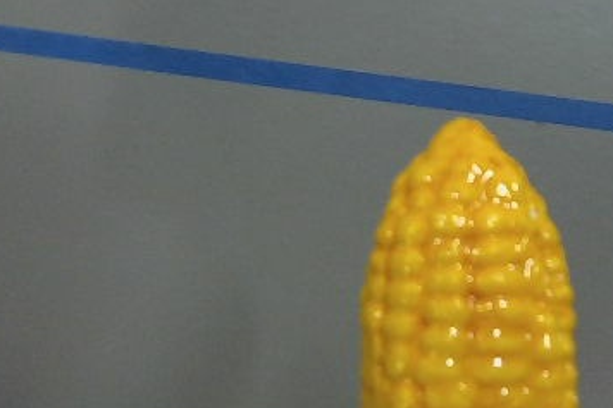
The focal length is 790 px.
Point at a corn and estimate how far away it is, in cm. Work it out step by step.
Pixel: (469, 377)
Opposite edges: (364, 326), (574, 326)
Size in pixels = 574 - 364 = 210 px
True size ≈ 3.7 cm
Depth = focal length × true size / size in pixels = 790 × 3.7 / 210 = 13.9 cm
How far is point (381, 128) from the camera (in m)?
0.28
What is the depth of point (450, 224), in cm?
14.0
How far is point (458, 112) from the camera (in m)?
0.28
